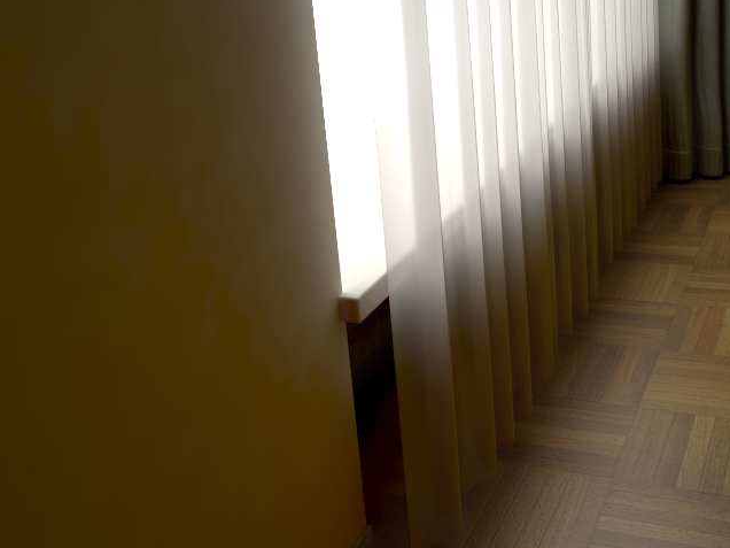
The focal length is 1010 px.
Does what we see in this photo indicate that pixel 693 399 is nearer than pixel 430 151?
No

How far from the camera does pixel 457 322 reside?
1.65 meters

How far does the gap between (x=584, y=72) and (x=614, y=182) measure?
1.62 feet

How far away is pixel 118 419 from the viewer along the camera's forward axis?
3.44ft

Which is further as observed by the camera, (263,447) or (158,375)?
(263,447)

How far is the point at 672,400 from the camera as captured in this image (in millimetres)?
2051

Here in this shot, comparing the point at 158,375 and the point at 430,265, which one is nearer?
the point at 158,375

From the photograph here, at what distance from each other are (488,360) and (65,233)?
93cm

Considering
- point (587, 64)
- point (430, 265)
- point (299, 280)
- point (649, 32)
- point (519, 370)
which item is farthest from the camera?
point (649, 32)

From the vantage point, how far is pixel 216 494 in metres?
1.22

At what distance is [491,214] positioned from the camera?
1734 millimetres

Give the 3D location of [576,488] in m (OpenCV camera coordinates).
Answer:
(0.37, 0.37, 1.81)

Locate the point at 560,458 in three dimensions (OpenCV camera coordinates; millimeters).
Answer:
(360, 336, 1900)

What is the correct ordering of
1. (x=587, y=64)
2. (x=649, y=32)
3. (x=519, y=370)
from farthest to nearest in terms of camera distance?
1. (x=649, y=32)
2. (x=587, y=64)
3. (x=519, y=370)

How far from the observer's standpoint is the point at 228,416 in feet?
4.04

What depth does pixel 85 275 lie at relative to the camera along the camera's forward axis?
981mm

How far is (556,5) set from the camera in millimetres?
2025

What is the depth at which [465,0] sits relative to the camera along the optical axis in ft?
4.97

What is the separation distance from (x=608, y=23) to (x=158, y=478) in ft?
6.04

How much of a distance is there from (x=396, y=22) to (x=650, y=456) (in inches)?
38.2

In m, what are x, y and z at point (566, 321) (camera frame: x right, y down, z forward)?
(0.45, 0.10, 2.27)

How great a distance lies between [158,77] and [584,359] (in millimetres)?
1448

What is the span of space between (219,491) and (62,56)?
0.55 m
